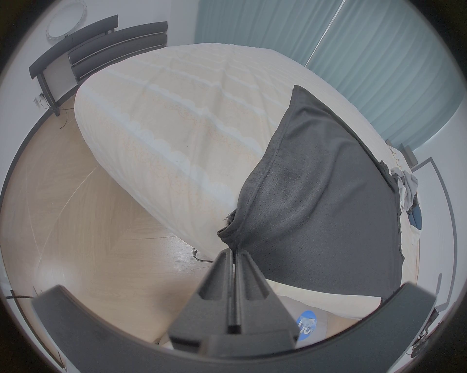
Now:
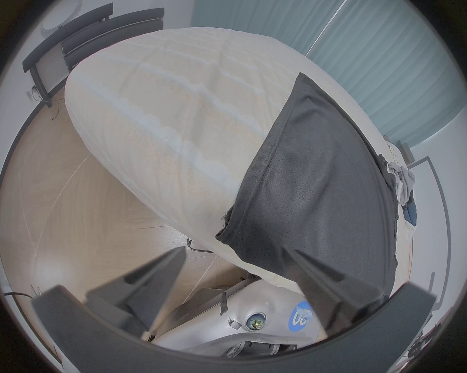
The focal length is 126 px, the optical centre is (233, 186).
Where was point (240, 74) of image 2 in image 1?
[242, 94]
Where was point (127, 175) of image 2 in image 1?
[140, 193]
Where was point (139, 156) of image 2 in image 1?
[152, 177]
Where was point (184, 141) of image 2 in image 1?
[192, 164]
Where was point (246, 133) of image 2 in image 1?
[248, 154]
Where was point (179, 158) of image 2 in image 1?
[188, 179]
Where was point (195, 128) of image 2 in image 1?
[202, 151]
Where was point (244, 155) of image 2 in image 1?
[246, 175]
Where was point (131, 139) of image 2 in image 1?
[144, 161]
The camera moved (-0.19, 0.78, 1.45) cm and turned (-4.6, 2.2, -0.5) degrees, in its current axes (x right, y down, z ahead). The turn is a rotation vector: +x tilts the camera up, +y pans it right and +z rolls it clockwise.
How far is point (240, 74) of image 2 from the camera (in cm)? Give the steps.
Same point in image 1: (242, 94)
Lens distortion: too large to triangulate
Depth ~ 16.7 cm
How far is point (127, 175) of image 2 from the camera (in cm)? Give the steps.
Same point in image 1: (140, 193)
Lens distortion: too large to triangulate
Depth ~ 10.9 cm
